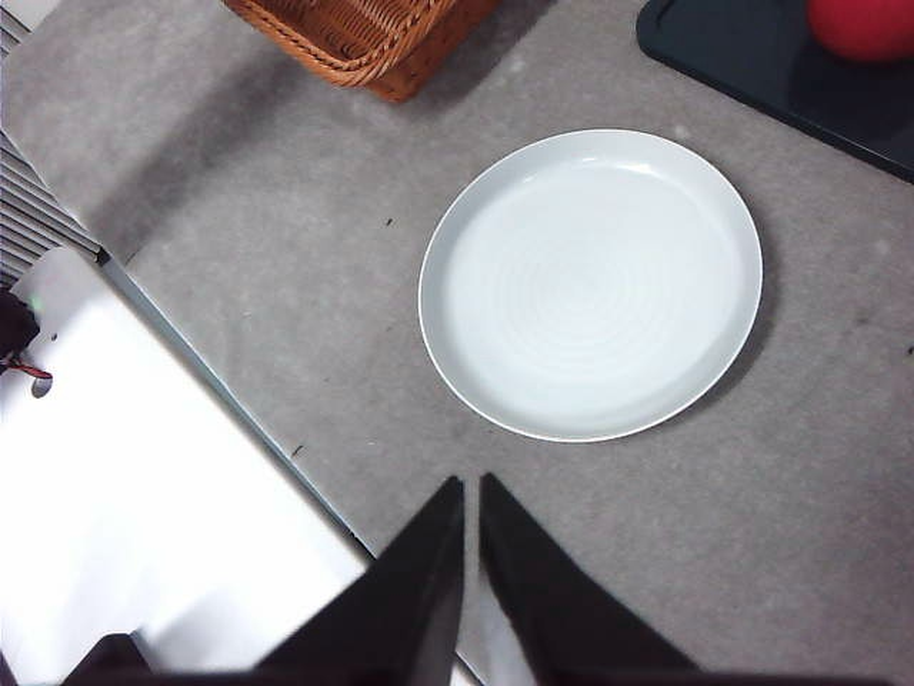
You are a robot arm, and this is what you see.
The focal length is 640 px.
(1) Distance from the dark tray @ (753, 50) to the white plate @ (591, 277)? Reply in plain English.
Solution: That's roughly 166 mm.
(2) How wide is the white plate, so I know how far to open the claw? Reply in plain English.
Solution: My estimate is 184 mm.
